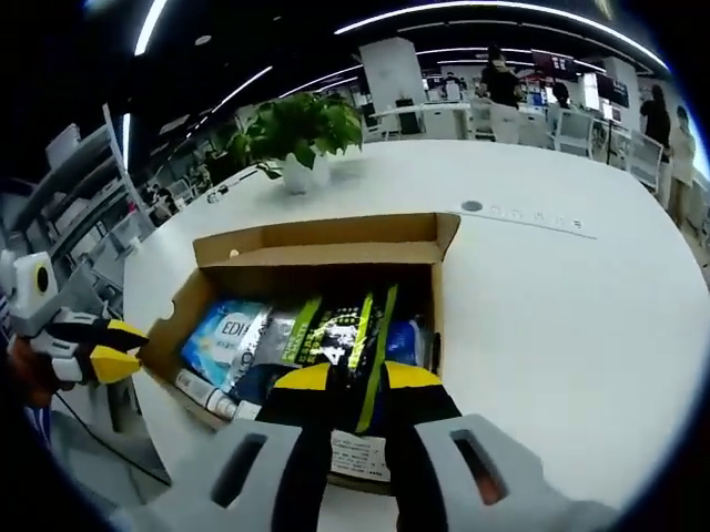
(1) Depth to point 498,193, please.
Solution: Around 39.5 cm
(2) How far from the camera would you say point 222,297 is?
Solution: Around 28.3 cm
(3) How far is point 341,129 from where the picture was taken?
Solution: Around 52.1 cm
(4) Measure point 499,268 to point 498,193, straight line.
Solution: Around 23.0 cm
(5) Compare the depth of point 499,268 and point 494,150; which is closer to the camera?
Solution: Point 499,268
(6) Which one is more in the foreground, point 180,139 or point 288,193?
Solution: Point 288,193
